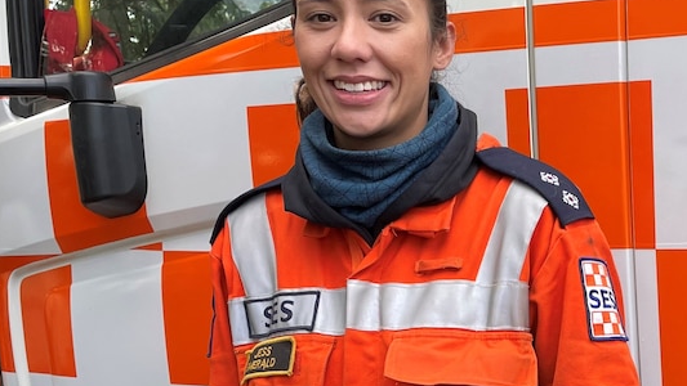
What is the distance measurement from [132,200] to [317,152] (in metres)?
0.60

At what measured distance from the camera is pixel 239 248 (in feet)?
4.64

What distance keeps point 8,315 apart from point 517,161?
1.22m

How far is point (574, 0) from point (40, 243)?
113 cm

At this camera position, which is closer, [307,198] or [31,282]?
[307,198]

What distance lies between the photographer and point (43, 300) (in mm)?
2012

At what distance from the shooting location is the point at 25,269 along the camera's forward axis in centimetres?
205

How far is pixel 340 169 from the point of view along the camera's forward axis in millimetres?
1310

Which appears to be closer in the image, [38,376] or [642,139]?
[642,139]

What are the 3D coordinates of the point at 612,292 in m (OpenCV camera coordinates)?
(0.32, 0.12, 1.20)

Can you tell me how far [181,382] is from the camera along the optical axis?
183cm

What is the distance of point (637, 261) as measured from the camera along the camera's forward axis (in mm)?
1439

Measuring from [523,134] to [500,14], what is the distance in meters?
0.18

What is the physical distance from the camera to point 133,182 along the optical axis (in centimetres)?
180

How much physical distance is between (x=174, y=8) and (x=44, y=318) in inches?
25.3

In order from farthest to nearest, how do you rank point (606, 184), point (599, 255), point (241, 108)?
1. point (241, 108)
2. point (606, 184)
3. point (599, 255)

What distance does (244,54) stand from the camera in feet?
5.70

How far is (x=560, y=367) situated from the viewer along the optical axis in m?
1.19

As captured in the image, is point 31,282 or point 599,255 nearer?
point 599,255

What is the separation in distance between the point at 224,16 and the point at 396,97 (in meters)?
0.64

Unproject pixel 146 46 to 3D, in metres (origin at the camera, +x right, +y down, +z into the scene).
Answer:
(-0.37, -0.27, 1.93)

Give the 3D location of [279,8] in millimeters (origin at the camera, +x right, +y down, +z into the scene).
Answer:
(-110, -318, 1755)

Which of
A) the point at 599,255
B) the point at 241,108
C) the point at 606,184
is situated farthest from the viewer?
the point at 241,108
